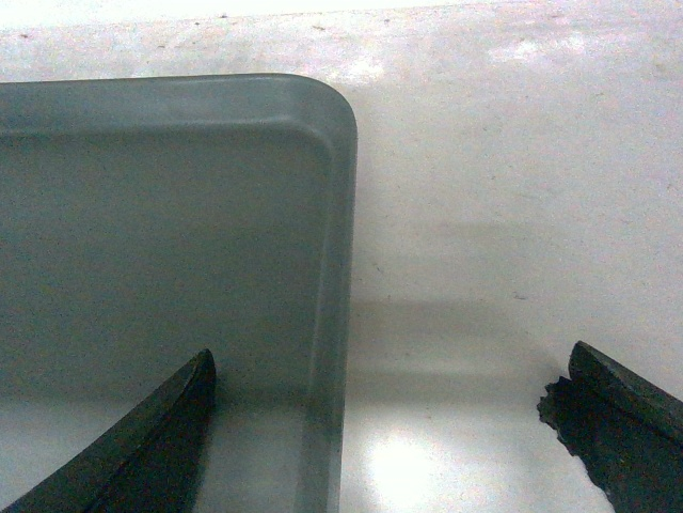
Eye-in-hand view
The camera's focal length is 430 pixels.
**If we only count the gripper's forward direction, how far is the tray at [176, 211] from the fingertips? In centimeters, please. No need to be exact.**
5 cm

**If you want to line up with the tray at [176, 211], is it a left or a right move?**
left

